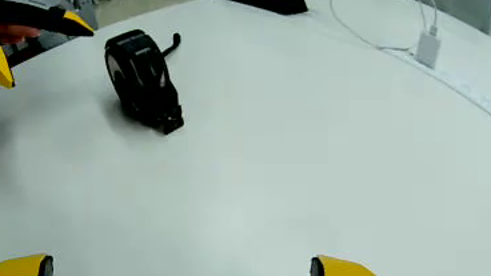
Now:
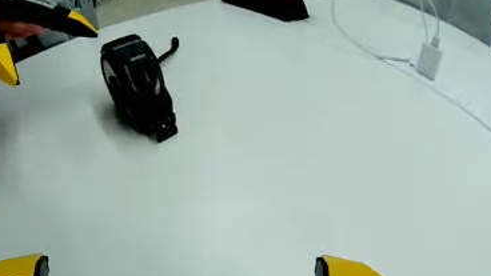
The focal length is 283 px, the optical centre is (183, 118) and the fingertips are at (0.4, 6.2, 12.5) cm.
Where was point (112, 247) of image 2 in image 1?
[121, 242]
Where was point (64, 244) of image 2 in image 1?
[69, 243]
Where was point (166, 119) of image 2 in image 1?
[172, 111]
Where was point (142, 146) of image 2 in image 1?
[148, 139]
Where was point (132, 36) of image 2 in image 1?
[136, 31]
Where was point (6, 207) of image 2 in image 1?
[13, 207]
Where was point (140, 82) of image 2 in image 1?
[146, 75]
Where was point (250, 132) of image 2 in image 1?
[254, 123]
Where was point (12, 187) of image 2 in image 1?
[18, 186]
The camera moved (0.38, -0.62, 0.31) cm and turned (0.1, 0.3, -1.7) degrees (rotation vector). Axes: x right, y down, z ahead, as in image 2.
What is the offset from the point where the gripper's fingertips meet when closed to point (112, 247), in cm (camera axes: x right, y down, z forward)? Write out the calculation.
Match in image 1: (121, 242)
Lens distortion: too large to triangulate
Depth ≈ 18.7 cm
Right of the camera ≈ -5.2 cm
Down from the camera ≈ 9.4 cm
Offset = (right, down, depth) - fingertips = (-5.2, 9.4, 18.7) - (0.4, 6.2, 12.5) = (-5.6, 3.2, 6.2) cm
Would the fingertips close on that exact spot? no
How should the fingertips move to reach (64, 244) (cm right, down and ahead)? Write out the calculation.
Match in image 1: (69, 243)
Lens distortion: too large to triangulate
Depth ≈ 18.9 cm
Right of the camera ≈ -9.2 cm
Down from the camera ≈ 9.7 cm
Offset = (right, down, depth) - fingertips = (-9.2, 9.7, 18.9) - (0.4, 6.2, 12.5) = (-9.6, 3.5, 6.4) cm
Would the fingertips close on that exact spot? no
